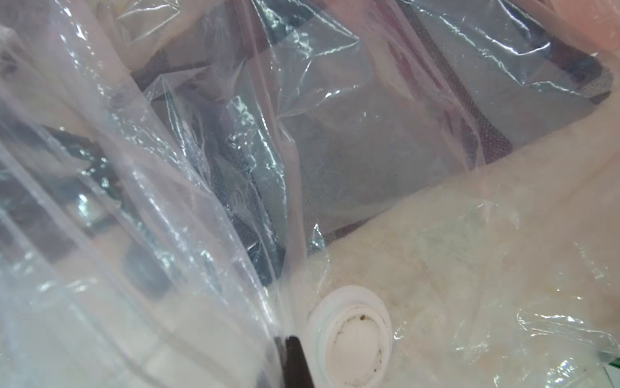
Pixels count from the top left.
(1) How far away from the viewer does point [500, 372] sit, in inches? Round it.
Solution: Roughly 11 in from the viewpoint.
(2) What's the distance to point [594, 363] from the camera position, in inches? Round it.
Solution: 11 in from the camera.
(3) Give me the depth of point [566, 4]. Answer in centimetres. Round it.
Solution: Looks like 35 cm.
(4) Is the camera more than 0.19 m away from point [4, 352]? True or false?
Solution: true
